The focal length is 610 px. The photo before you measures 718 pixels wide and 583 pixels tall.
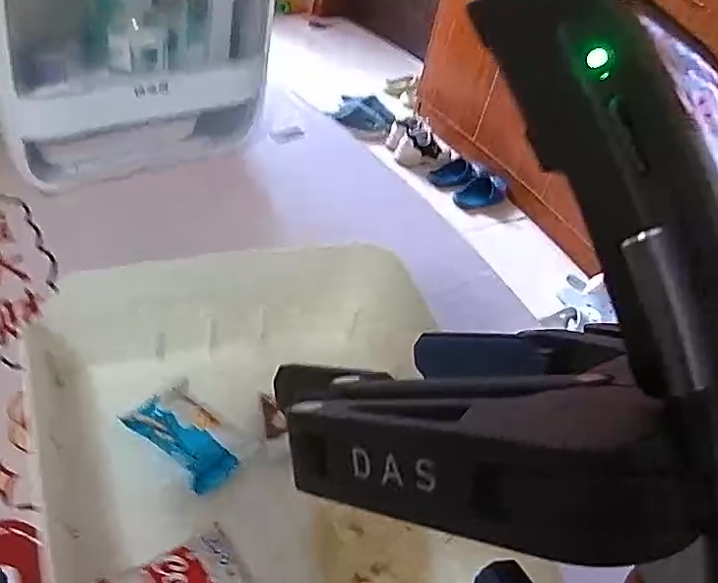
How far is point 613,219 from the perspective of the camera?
9.1 cm

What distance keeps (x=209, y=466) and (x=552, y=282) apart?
164.6 cm

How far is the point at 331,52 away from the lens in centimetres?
272.0

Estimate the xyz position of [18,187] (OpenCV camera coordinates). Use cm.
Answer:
(-31.7, -11.2, 51.1)

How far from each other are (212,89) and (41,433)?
14.18 inches

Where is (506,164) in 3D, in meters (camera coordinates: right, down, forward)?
(0.521, -0.447, 2.044)

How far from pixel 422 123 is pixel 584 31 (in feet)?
7.119

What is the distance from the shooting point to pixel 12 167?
1.734ft

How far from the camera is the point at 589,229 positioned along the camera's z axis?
95mm

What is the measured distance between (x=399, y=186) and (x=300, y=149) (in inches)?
4.41

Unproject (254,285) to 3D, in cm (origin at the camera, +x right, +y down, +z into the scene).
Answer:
(-6.8, -0.5, 39.5)

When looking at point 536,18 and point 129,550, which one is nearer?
point 536,18

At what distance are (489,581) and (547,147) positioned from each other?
8.0 cm

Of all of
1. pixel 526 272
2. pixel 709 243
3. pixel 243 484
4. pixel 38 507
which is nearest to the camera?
pixel 709 243

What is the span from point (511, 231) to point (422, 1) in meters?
1.447

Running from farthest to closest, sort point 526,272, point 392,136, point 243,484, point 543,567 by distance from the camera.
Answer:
point 392,136 → point 526,272 → point 243,484 → point 543,567

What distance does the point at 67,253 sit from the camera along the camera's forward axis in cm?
46.2

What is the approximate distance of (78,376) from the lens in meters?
0.370

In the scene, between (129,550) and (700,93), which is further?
(129,550)

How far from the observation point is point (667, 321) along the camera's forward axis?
0.279 feet

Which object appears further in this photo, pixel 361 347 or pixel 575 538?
pixel 361 347

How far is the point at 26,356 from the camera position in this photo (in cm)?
28.4

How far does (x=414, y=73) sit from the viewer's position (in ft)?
8.934
